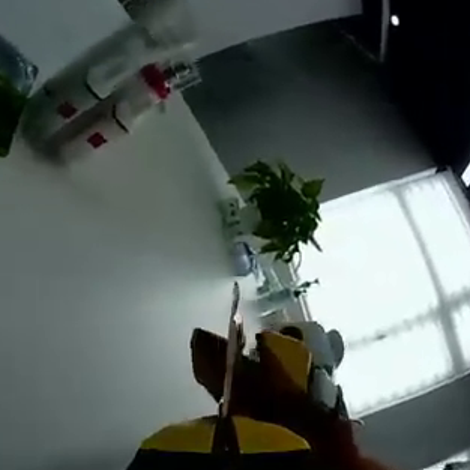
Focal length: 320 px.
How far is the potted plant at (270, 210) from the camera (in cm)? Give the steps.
True span ≈ 27.2 cm
Opposite edges: (243, 209), (318, 214)
Span in pixels = √((318 - 243)² + (214 - 209)²) = 75 px
Distance from the camera = focal length × true span / span in pixels = 320 × 27.2 / 75 = 116.1 cm
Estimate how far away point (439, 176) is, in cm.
221.4
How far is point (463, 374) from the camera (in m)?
1.846
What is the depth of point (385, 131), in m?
2.407
